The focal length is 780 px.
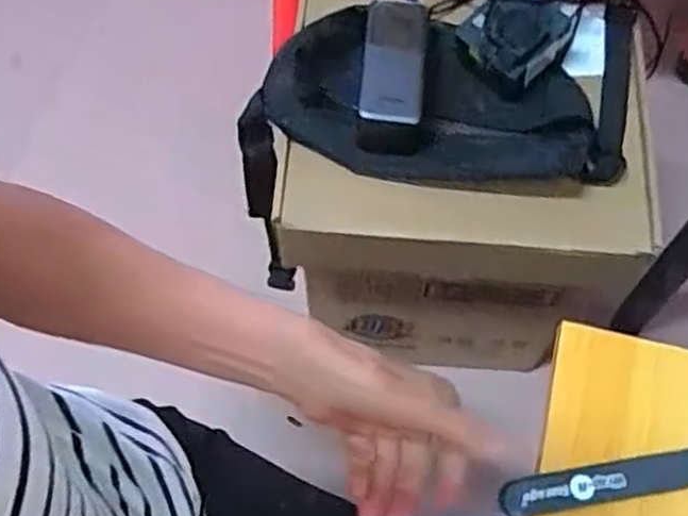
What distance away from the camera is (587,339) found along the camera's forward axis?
0.467 m

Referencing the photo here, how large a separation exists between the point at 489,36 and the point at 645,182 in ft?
0.611

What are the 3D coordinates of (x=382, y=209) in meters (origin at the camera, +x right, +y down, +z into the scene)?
(0.035, -0.040, 0.669)

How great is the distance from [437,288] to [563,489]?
0.395m

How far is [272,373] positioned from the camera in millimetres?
413

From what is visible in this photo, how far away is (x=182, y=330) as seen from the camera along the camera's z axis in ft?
1.341

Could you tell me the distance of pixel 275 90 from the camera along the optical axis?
0.685 metres

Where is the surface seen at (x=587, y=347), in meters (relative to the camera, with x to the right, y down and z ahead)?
(0.151, 0.055, 0.468)

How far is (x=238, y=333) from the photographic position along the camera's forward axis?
408 millimetres

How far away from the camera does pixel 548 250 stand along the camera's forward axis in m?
0.655

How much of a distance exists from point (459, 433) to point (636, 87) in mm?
423

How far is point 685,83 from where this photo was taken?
1216 millimetres

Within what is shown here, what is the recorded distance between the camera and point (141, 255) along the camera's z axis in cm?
41.2

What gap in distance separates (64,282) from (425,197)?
1.162 ft

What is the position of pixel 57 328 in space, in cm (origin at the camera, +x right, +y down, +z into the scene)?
(-14.5, 3.7, 41.2)

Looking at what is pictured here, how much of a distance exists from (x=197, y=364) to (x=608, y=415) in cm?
24.9

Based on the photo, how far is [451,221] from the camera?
0.662 metres

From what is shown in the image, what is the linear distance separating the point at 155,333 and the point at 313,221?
26.8cm
